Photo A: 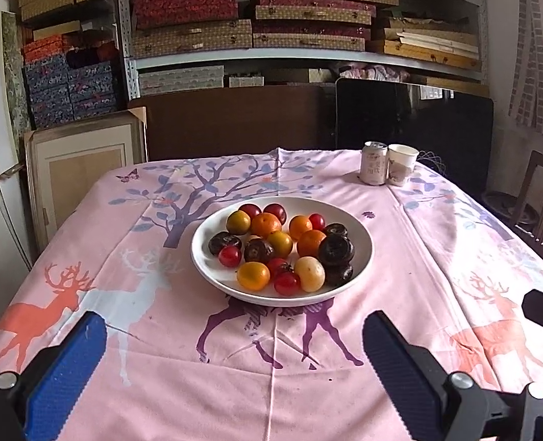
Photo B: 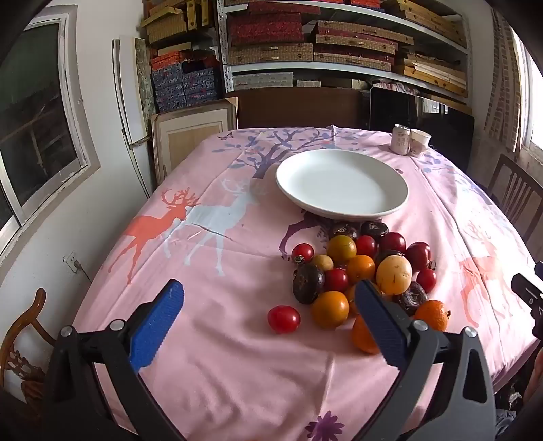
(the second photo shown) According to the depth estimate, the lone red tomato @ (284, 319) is 18.0 cm from the camera.
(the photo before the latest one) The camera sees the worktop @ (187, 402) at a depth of 25.1 cm.
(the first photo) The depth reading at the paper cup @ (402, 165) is 67.1 cm.
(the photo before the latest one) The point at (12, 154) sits 114.0 cm from the camera.
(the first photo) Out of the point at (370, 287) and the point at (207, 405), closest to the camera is the point at (207, 405).
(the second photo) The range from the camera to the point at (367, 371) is 13.8 cm.
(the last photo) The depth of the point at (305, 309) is 20.7 cm.
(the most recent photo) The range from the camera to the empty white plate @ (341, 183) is 40.0 cm.
